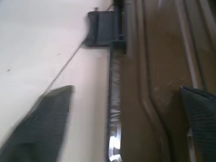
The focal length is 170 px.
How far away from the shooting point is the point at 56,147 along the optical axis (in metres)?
0.081

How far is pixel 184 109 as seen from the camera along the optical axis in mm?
97

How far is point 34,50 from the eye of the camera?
0.127m

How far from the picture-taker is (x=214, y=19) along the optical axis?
0.390ft

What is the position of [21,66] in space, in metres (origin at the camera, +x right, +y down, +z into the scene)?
(-0.062, -0.011, 0.122)

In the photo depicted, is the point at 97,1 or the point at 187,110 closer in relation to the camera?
the point at 187,110

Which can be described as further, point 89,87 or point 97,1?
point 97,1

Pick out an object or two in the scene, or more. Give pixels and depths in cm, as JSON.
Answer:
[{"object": "lid", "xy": [158, 82], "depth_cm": 10.5}]

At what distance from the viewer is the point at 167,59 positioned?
0.111 metres

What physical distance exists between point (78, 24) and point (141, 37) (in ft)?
0.170

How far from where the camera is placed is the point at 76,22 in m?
0.136

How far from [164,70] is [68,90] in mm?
62

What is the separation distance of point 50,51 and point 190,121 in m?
0.103

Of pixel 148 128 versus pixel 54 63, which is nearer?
pixel 148 128

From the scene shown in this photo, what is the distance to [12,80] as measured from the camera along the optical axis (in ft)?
0.386

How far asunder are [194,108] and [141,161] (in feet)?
0.124

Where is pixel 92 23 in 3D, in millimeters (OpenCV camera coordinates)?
(-12, -44, 129)

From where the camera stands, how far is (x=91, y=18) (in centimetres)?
13.1
